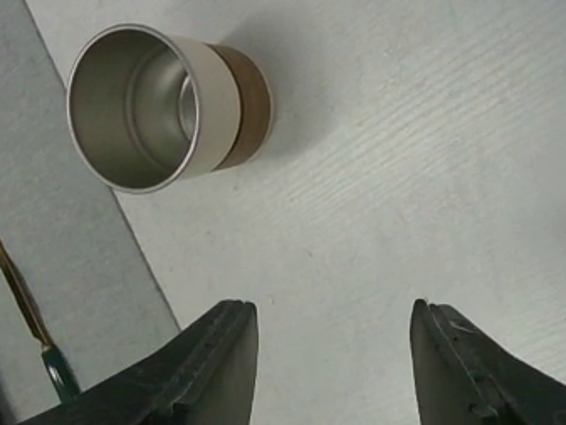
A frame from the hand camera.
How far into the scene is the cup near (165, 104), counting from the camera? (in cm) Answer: Approx. 37.7 cm
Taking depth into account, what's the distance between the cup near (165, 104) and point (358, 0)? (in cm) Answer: Approx. 12.2 cm
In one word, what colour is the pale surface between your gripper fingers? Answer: White
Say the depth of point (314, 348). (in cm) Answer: Approx. 38.0 cm
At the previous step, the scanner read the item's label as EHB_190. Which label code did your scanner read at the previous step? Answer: EHB_190
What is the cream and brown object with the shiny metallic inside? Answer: A cup
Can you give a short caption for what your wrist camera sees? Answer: Metal-lined cup near an open gripper
